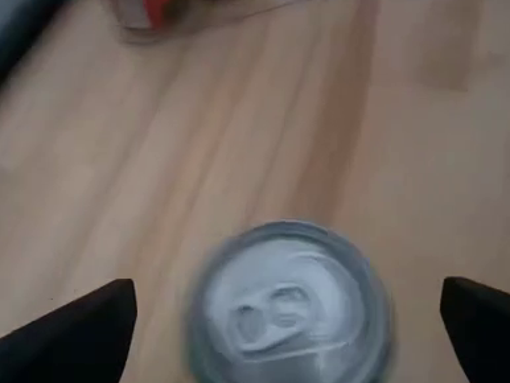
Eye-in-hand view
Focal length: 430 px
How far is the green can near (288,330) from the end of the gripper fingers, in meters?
0.011
